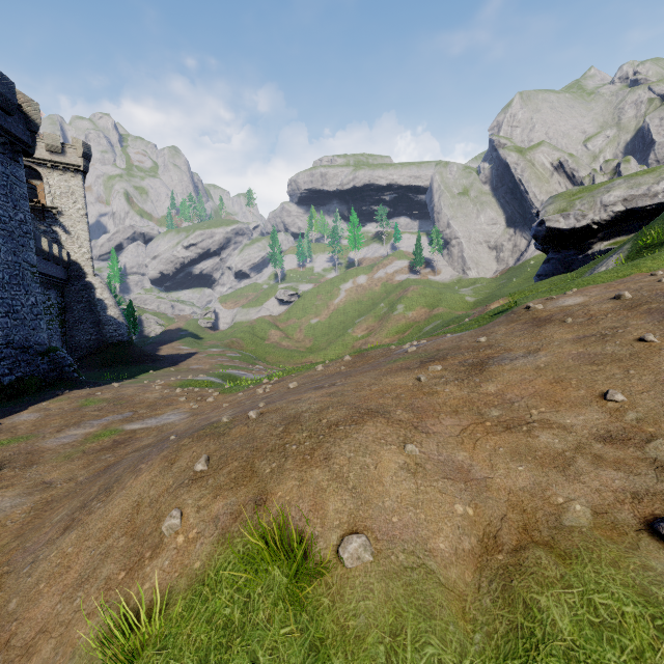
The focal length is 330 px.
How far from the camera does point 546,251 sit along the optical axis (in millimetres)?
30547

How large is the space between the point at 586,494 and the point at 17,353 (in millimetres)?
25017

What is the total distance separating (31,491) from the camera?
24.2 feet

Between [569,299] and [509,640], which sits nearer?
[509,640]

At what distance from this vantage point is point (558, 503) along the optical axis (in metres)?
3.35

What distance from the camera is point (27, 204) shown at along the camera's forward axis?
20375mm

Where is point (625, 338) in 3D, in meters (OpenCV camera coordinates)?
(5.21, 0.12, 5.91)

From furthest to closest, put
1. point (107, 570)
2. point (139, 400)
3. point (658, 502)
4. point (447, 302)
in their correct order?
point (447, 302), point (139, 400), point (107, 570), point (658, 502)

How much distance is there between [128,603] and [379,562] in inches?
101

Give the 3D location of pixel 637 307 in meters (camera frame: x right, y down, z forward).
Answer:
(6.54, -0.52, 7.10)

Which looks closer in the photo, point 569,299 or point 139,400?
point 569,299

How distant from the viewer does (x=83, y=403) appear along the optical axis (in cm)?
1459

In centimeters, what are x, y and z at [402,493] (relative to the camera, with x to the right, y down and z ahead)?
(75, 173, 356)

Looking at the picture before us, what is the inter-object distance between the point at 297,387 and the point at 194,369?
2553 cm

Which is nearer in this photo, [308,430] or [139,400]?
[308,430]

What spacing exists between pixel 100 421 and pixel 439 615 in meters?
13.1

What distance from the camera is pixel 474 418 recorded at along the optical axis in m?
4.73

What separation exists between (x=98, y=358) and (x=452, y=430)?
41208mm

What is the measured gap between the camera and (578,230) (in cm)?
2478

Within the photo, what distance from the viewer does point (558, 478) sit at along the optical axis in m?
3.58

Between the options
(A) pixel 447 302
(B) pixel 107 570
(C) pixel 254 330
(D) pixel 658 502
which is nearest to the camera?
(D) pixel 658 502

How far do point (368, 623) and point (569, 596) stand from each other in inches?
61.4

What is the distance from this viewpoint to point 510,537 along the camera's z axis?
311cm
